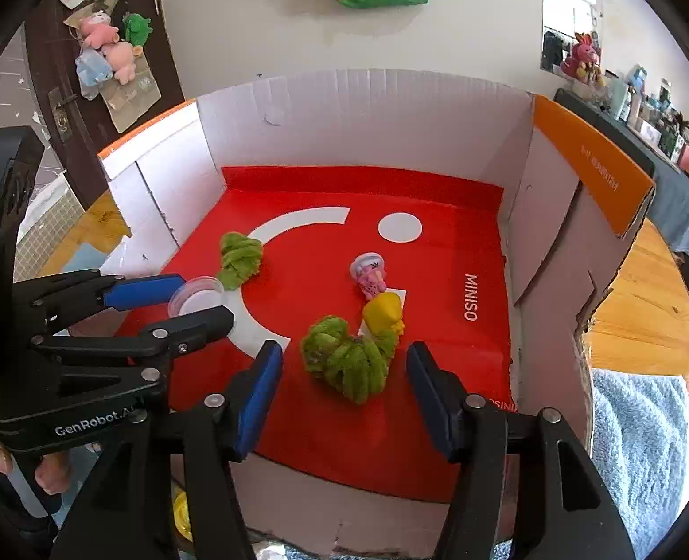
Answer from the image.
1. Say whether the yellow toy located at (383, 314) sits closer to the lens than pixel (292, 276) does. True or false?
true
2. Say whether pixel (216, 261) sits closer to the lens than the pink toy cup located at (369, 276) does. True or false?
false
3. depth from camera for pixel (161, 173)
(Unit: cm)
That's 17.6 cm.
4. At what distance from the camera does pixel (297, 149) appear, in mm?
Around 209 mm.
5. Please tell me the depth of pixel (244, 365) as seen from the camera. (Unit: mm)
Looks like 137 mm.
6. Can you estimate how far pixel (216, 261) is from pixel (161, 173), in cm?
Straight line: 9.2 cm.
